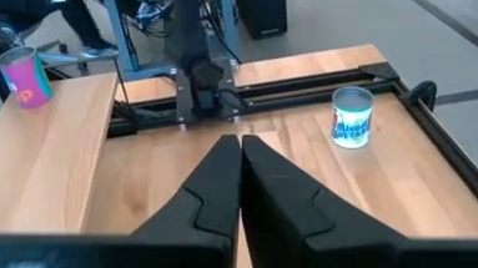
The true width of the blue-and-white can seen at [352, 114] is 0.056m.
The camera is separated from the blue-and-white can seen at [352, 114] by 0.650m.
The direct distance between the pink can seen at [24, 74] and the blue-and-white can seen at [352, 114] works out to 0.528m.
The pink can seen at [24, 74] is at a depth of 0.641m.
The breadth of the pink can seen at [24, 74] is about 0.058m.
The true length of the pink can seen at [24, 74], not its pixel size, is 0.107m.
